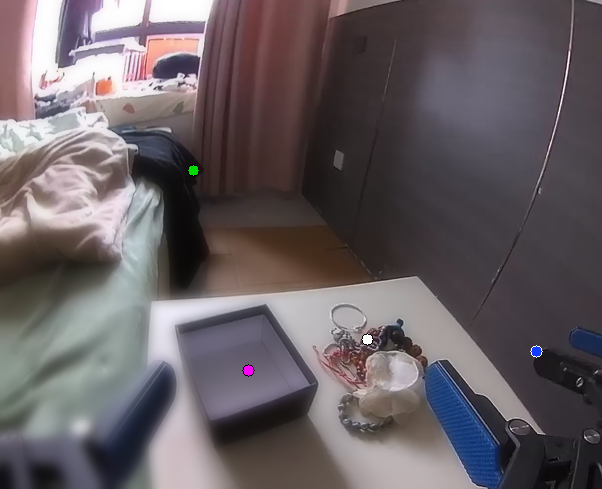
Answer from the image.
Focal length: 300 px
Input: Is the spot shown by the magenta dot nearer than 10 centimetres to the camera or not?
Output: No.
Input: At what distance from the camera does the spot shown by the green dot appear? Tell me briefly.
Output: Somewhere near 123.9 centimetres.
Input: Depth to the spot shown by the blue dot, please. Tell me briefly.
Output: That's 54.3 centimetres.
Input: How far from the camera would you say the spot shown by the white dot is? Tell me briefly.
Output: Its depth is about 34.8 centimetres.
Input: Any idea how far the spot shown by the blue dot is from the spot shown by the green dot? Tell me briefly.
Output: roughly 138.4 centimetres
